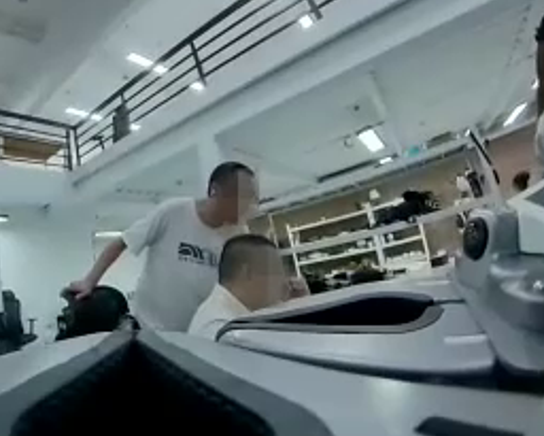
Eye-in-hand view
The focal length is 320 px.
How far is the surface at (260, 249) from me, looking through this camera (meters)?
1.14 m
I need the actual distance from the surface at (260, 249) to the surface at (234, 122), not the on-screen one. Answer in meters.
2.70 m
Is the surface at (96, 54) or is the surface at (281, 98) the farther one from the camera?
The surface at (96, 54)
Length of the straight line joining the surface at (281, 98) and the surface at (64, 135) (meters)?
4.04 m
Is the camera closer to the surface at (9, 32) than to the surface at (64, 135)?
Yes
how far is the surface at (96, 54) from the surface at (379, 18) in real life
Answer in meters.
4.24 m
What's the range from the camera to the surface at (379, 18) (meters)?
3.05 m
